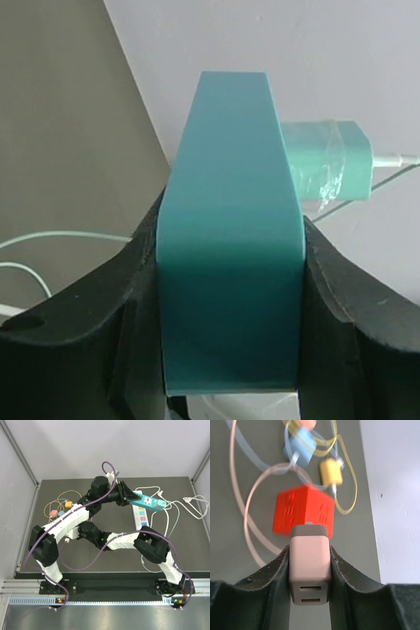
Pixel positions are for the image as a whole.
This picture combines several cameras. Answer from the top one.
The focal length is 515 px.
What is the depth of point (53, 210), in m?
0.514
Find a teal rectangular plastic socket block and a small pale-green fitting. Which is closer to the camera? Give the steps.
Teal rectangular plastic socket block: pixel (231, 150), depth ~ 14.3 cm
Small pale-green fitting: pixel (330, 160), depth ~ 21.0 cm
Depths: 14.3 < 21.0
Closer to the camera: teal rectangular plastic socket block
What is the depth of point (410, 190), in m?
0.708
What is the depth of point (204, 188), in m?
0.121
